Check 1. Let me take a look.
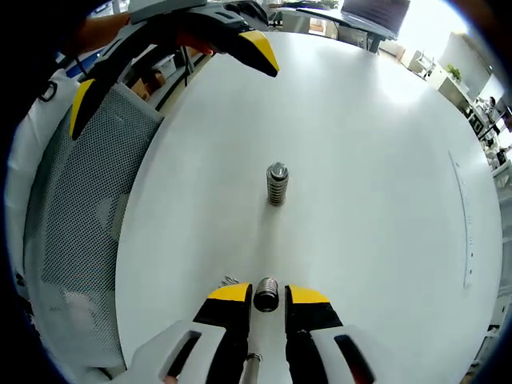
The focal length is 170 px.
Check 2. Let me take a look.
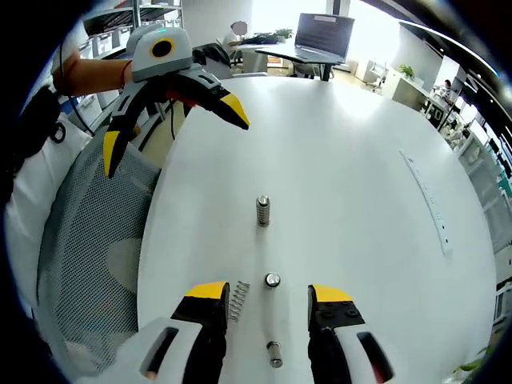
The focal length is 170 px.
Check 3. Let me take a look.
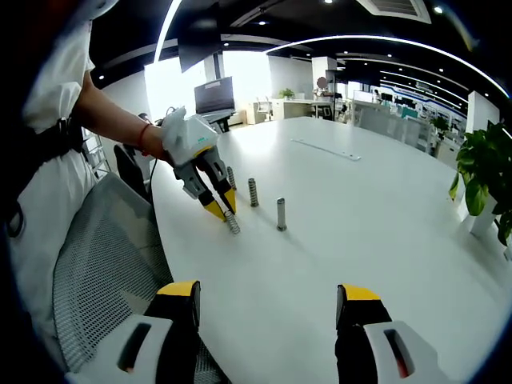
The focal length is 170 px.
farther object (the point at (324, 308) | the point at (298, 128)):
The point at (298, 128)
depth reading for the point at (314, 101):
336.0 centimeters
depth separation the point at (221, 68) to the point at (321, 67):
70.9 centimeters
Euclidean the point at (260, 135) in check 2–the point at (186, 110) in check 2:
84.7 centimeters
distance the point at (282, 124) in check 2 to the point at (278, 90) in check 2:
22.4 centimeters
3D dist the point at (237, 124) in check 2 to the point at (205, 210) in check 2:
13.1 centimeters
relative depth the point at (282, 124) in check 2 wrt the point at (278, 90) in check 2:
-11.0 centimeters
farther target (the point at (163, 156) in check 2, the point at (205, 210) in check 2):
The point at (163, 156) in check 2
